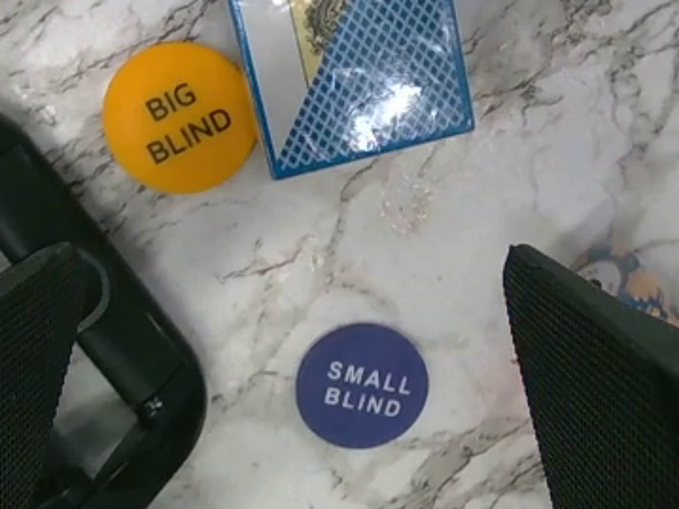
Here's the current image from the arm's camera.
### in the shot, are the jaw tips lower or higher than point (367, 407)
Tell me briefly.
The jaw tips are higher in the shot.

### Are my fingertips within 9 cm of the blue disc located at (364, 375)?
no

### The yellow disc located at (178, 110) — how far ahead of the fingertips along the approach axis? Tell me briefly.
Close to 8.4 cm.

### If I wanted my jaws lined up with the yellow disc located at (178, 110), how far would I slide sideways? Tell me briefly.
Looks like 4.0 cm left.

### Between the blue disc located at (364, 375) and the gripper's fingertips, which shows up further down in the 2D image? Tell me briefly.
The blue disc located at (364, 375) is further down in the 2D image.

